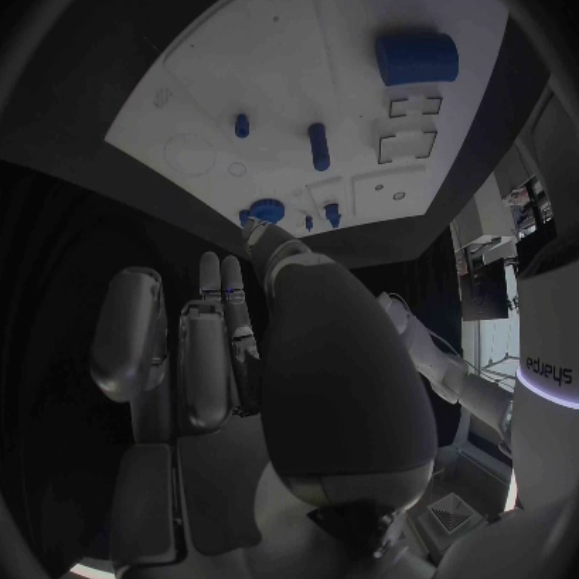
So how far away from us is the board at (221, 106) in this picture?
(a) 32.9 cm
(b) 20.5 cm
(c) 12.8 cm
c
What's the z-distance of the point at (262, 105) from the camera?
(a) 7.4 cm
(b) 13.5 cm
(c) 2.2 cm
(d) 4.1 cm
b
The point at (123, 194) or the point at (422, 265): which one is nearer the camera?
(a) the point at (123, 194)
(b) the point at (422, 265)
a
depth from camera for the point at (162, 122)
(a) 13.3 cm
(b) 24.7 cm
a
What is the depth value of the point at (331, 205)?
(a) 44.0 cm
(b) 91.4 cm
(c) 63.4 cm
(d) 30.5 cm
d
